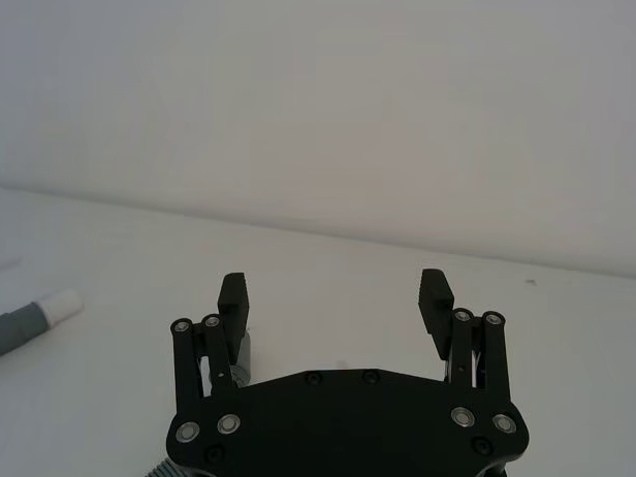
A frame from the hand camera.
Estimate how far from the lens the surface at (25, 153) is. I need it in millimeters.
578mm

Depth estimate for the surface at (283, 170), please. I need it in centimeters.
48.7cm

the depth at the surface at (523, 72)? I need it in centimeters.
35.6cm

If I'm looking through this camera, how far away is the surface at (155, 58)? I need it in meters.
0.459m

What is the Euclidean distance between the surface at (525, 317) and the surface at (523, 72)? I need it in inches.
8.6in

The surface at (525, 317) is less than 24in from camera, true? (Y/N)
Y

